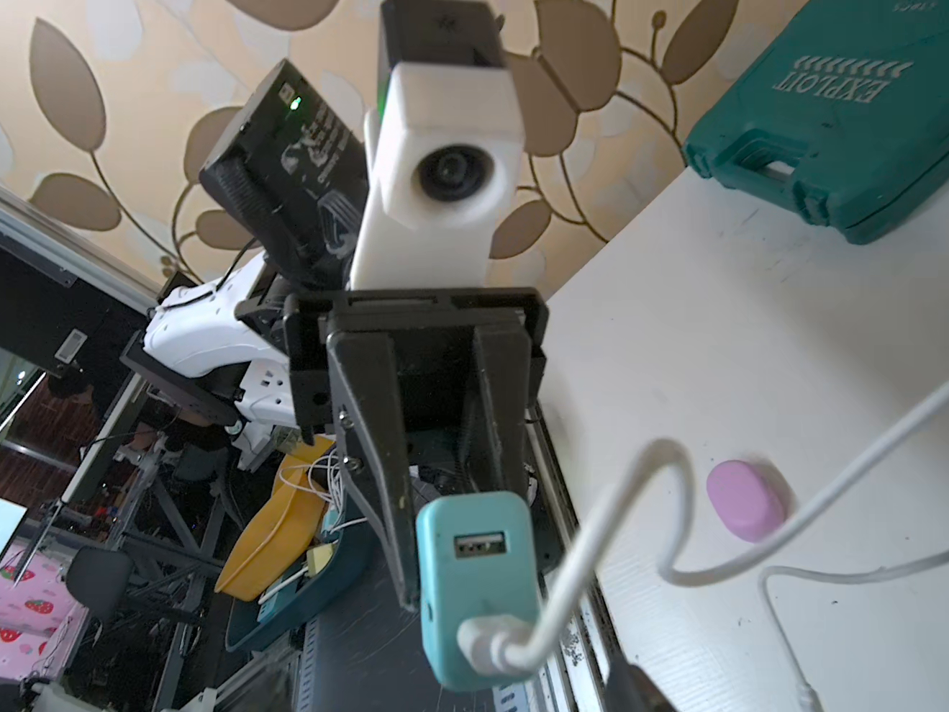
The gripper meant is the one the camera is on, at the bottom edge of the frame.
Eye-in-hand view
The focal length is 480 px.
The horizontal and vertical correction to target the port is 0.6 cm right and 1.1 cm up.
